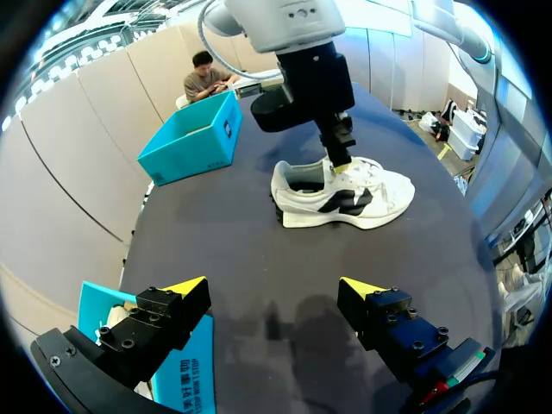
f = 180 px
**Question:** is the camera less than 300 millimetres away from the spot at [259, 169]
**Answer:** No.

**Question:** The spot at [357, 97]: more than 1000 millimetres from the lens or not?
**Answer:** No.

**Question:** Tell me how far into the scene the spot at [193, 135] sits, measured from the camera. Measure in mm.
**Answer:** Close to 423 millimetres.

**Question:** Which is nearest the camera out of the spot at [274, 247] and the spot at [378, 302]?
**Answer:** The spot at [378, 302] is nearer the lens.

**Question:** Please give distance of the spot at [417, 277] from the spot at [274, 247]. Measure in mm.
**Answer:** 281 millimetres or so.

**Question:** How far off is the spot at [179, 80] from the spot at [357, 97], in mm?
**Answer:** 2238 millimetres or so.

**Question:** The spot at [179, 80] and the spot at [417, 277]: which is further from the camera?
**Answer:** The spot at [179, 80] is further.

